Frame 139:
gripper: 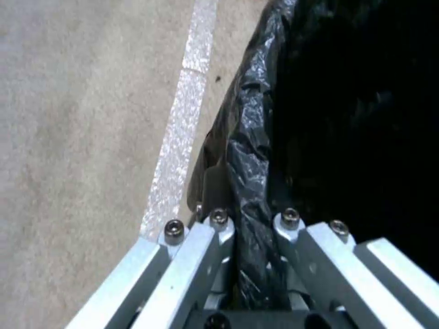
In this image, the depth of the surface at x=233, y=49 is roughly 17.3 in.
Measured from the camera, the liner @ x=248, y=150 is 4.2 in away.
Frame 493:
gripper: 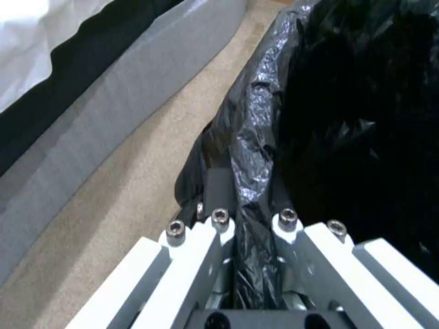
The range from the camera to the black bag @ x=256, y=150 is 4.4 in.
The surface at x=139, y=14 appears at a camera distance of 21.1 in.
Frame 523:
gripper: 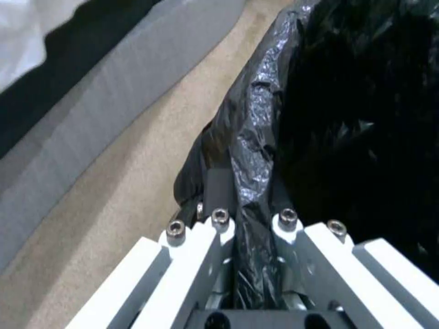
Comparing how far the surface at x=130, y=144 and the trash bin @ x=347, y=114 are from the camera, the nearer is the trash bin @ x=347, y=114.
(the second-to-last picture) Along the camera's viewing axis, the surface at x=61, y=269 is 18.0 in out.
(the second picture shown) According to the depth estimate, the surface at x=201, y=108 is 27.8 in from the camera.
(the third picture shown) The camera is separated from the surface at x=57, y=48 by 14.4 in.
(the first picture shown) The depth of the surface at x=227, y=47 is 17.2 in.
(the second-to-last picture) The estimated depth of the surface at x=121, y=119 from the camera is 23.2 in.
